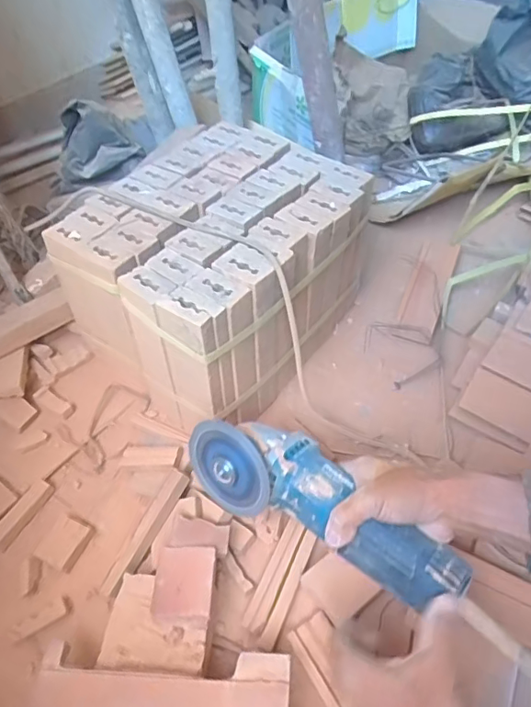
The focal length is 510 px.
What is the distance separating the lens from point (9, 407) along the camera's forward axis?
0.718 meters

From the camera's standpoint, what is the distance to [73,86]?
1225 millimetres

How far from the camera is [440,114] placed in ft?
3.244

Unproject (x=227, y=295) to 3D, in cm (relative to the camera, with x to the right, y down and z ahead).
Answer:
(-4.1, -6.2, 54.6)

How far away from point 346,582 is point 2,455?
1.558ft

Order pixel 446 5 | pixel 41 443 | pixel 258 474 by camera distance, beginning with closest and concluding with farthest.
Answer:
pixel 258 474 < pixel 41 443 < pixel 446 5

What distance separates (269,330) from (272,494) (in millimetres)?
213

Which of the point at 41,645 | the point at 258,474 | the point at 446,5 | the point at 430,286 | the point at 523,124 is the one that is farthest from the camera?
the point at 446,5

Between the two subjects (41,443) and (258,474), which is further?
(41,443)

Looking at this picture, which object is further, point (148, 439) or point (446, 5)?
point (446, 5)

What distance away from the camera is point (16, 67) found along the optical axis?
117.2 centimetres

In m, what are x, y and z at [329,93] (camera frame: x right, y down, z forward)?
(0.085, -0.346, 0.683)

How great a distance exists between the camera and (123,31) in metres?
0.863

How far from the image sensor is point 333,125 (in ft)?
2.325

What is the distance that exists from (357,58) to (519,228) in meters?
0.574

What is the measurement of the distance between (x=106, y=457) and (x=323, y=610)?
340 mm

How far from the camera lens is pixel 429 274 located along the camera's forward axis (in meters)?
0.798

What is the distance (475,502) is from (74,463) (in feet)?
1.650

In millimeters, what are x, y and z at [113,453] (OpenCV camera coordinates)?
(-210, 138, 708)

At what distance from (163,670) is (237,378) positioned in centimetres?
31.7

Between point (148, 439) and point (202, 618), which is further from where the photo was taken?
point (148, 439)

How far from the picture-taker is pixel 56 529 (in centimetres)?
61.5

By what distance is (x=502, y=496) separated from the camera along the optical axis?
0.403 meters
